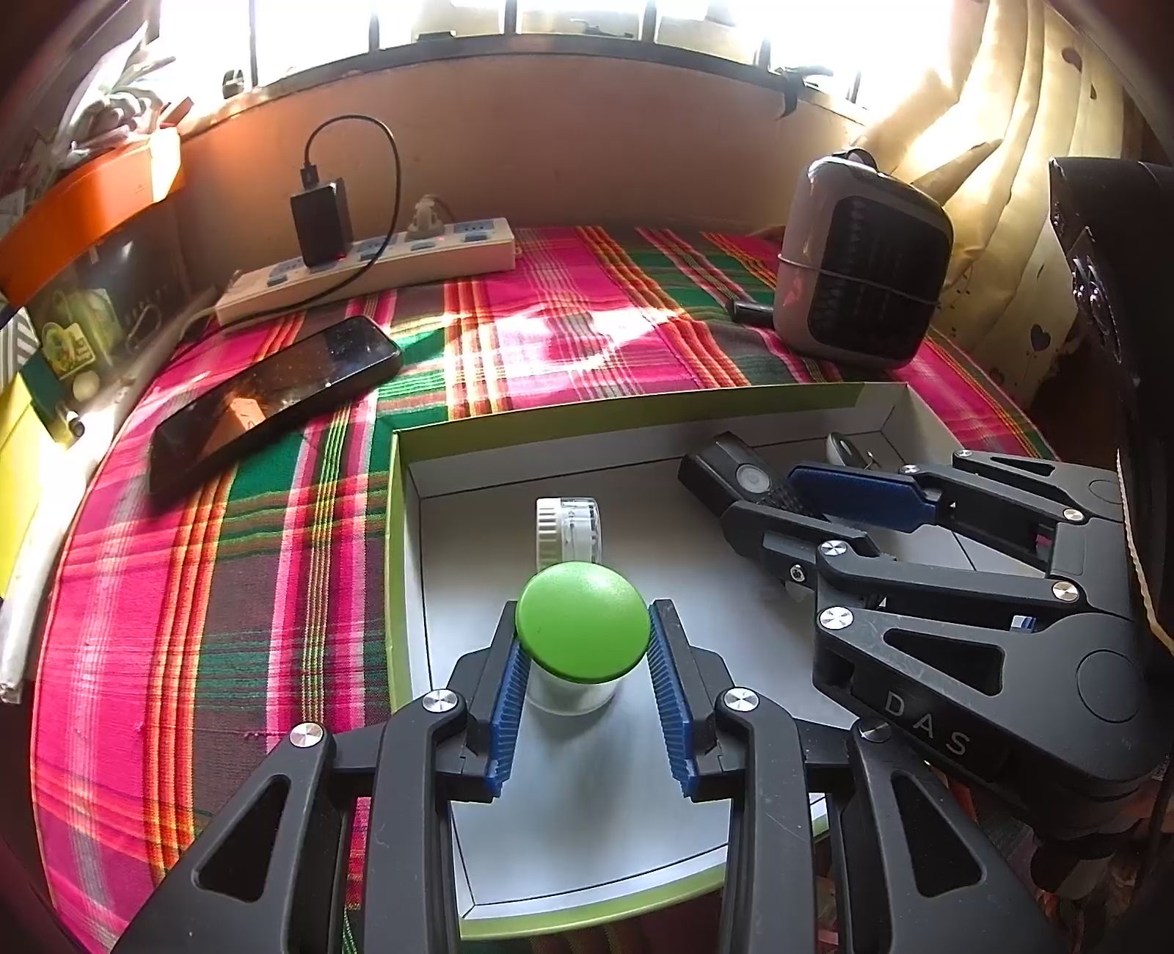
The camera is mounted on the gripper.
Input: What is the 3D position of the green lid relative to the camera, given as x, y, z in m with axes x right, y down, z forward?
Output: -0.001, 0.028, 0.101
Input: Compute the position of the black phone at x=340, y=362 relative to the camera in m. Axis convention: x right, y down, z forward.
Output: -0.133, -0.073, 0.210
